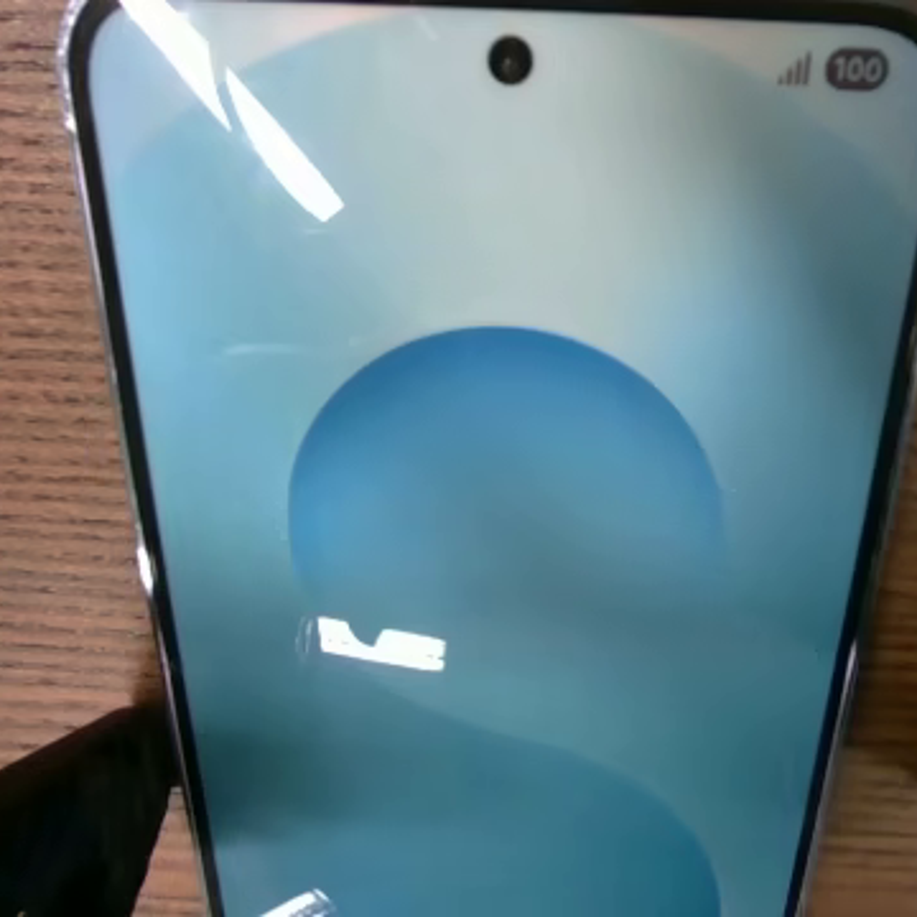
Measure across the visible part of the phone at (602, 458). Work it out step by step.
Physical size ~ 7.5 cm
Edge pixels: (128, 458), (897, 458)
Apparent size = 897 - 128 = 769 px
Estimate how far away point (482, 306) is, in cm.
7.3
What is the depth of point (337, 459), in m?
0.08
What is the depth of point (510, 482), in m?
0.08
